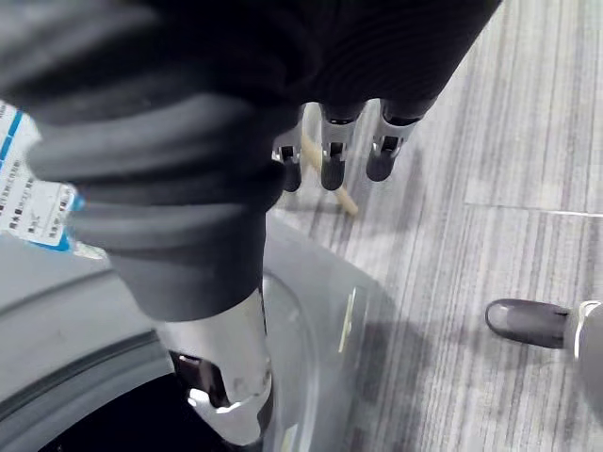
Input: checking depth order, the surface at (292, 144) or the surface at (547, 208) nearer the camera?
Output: The surface at (292, 144).
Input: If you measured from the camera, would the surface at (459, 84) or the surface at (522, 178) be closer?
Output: The surface at (522, 178).
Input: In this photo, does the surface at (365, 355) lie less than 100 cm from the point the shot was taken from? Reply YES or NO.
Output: YES.
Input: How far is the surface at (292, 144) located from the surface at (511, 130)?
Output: Approx. 60.8 cm.
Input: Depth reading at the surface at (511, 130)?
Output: Approx. 54.7 cm.
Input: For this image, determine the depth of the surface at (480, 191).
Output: Approx. 54.4 cm.
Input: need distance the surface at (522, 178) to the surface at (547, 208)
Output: Approx. 6.8 cm.
